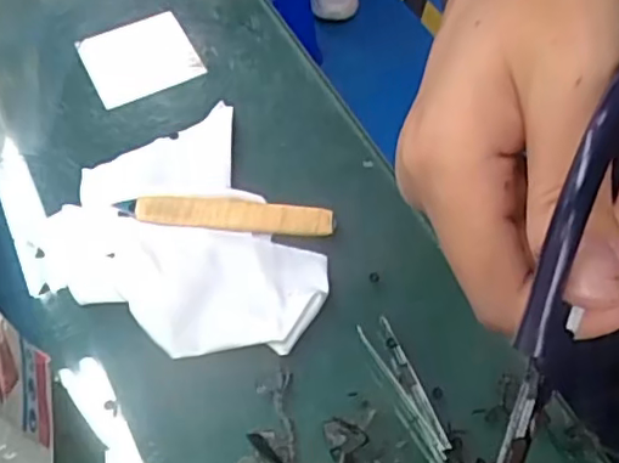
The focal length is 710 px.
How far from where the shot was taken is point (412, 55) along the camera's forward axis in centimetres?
132.7

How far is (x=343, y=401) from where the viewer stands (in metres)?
0.307

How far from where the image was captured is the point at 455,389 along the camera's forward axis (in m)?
0.309

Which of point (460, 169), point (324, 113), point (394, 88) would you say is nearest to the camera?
point (460, 169)

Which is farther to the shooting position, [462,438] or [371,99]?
[371,99]

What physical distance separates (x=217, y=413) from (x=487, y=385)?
11.8 centimetres

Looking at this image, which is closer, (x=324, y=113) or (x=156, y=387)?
(x=156, y=387)

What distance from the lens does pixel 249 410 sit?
0.995 ft

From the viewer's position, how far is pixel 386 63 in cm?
138.4

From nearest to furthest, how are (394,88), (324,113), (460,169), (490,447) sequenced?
(460,169)
(490,447)
(324,113)
(394,88)

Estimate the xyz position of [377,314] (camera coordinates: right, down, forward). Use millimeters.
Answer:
(32, 39, 330)

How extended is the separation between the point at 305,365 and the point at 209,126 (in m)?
0.149

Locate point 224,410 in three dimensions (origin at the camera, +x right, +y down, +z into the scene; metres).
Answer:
(-0.036, 0.077, 0.302)

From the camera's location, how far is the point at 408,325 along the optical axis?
1.072 ft

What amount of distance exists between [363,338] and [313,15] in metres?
1.362

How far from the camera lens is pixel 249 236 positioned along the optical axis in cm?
35.1

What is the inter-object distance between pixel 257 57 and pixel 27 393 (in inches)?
9.44

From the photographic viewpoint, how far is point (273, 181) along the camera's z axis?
14.54 inches

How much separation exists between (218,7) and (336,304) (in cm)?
21.5

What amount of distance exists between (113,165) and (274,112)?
9.3 cm

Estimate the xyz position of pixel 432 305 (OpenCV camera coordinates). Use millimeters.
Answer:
(58, 35, 333)

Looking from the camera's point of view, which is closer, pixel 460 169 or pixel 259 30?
pixel 460 169

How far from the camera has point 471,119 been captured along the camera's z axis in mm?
162
